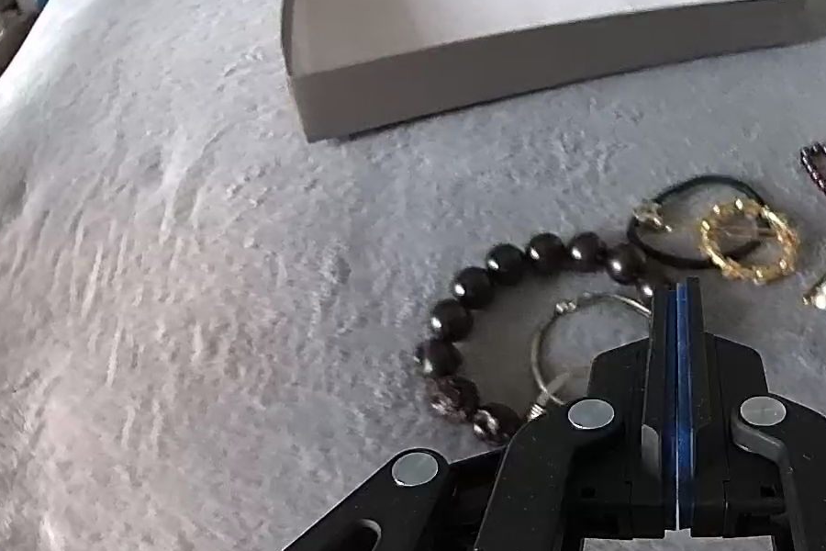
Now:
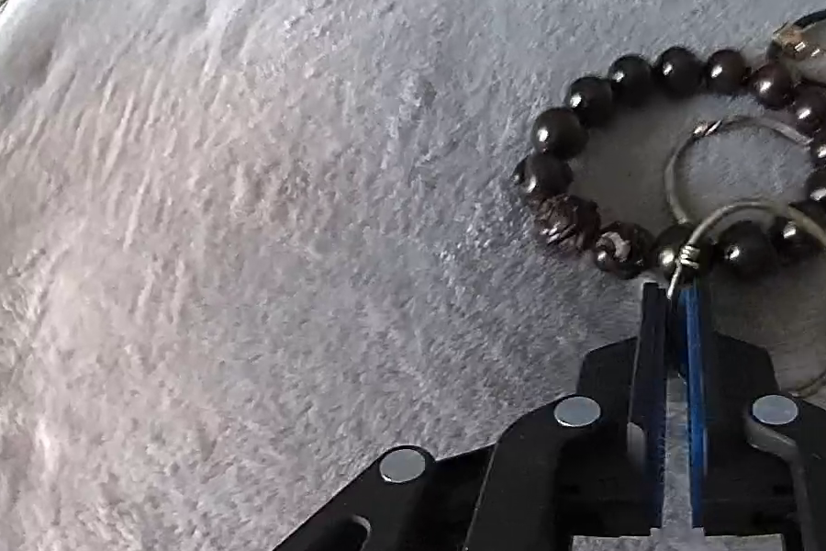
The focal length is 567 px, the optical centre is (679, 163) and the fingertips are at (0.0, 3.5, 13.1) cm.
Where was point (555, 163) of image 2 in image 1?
[445, 348]
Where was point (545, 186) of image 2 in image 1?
[438, 369]
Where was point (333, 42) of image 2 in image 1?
[267, 215]
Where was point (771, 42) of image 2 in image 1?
[631, 218]
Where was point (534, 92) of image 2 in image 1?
[427, 273]
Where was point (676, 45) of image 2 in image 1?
[544, 229]
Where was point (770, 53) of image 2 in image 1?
[629, 230]
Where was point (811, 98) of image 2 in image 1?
[654, 278]
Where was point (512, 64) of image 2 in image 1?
[410, 246]
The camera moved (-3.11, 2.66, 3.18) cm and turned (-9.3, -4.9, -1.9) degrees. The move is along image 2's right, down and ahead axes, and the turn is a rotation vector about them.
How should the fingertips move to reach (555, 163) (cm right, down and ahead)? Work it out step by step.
In image 1: (445, 348)
Lens distortion: too large to triangulate
Depth by eye ~ 13.7 cm
Right of the camera = (x - centre x) * depth / focal length = (555 - 679) * 13.7 / 567 = -3.0 cm
Down from the camera = (y - centre y) * depth / focal length = (163 - 163) * 13.7 / 567 = 0.0 cm
Offset = (right, down, depth) - fingertips = (-3.0, 0.0, 13.7) - (0.0, 3.5, 13.1) = (-3.0, -3.5, 0.6) cm
Would closing now pinch that exact spot? no
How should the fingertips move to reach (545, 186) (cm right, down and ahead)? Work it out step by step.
In image 1: (438, 369)
Lens distortion: too large to triangulate
Depth by eye ~ 13.4 cm
Right of the camera = (x - centre x) * depth / focal length = (545 - 679) * 13.4 / 567 = -3.2 cm
Down from the camera = (y - centre y) * depth / focal length = (186 - 163) * 13.4 / 567 = 0.5 cm
Offset = (right, down, depth) - fingertips = (-3.2, 0.5, 13.4) - (0.0, 3.5, 13.1) = (-3.2, -3.0, 0.3) cm
Would closing now pinch that exact spot? no
